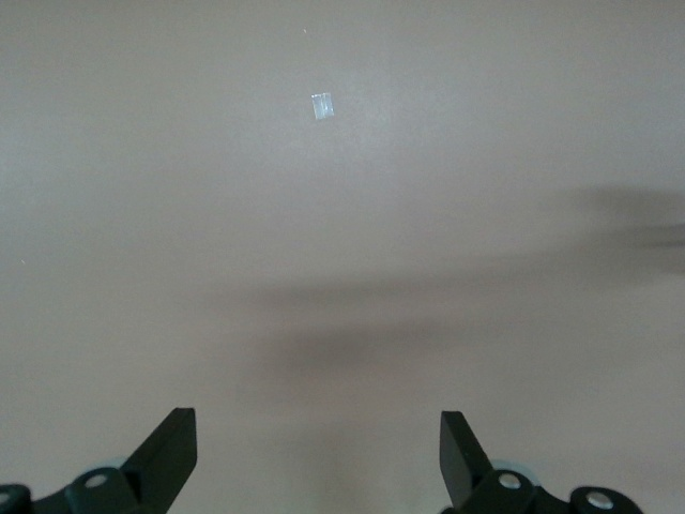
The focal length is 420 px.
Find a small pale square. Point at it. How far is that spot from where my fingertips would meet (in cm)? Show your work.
Where the fingertips would meet: pixel (319, 418), depth: about 16.4 cm
Small pale square: pixel (321, 105), depth: about 53.4 cm
Forward = object depth - fingertip depth = 53.4 - 16.4 = 37.0 cm
Right of the fingertips: about -2.1 cm
Down from the fingertips: about -26.4 cm
Straight-line distance = sqrt(forward^2 + right^2 + down^2) = sqrt(37.0^2 + (-2.1)^2 + (-26.4)^2) = 45.5 cm
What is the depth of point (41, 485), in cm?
66.8
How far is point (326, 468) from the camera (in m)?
0.64
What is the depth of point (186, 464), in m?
0.14
